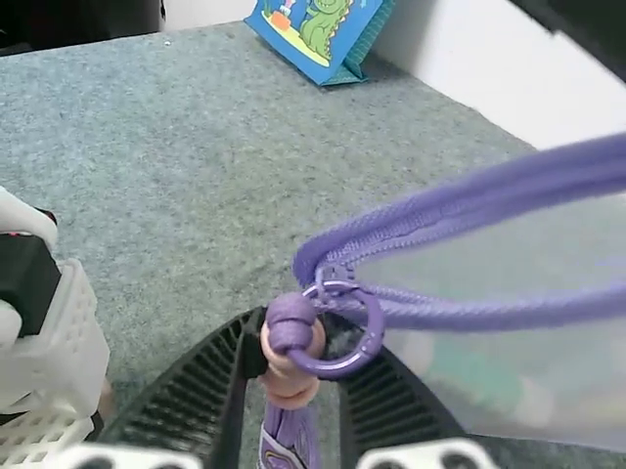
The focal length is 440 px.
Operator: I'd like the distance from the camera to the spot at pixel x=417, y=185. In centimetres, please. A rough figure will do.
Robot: 45
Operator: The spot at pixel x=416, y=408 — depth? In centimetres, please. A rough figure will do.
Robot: 9
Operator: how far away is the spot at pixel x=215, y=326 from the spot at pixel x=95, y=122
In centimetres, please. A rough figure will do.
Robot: 29
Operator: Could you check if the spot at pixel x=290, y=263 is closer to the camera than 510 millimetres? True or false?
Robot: True.
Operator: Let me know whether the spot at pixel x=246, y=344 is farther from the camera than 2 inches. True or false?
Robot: True.
